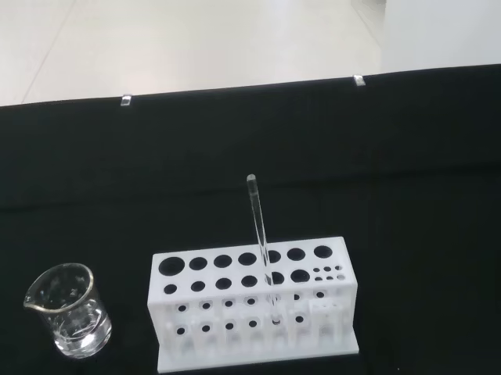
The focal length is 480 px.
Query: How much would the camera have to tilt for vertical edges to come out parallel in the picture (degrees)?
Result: 41
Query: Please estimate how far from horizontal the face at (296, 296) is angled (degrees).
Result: 88
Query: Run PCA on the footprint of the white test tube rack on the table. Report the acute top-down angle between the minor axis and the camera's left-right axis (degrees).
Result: 88
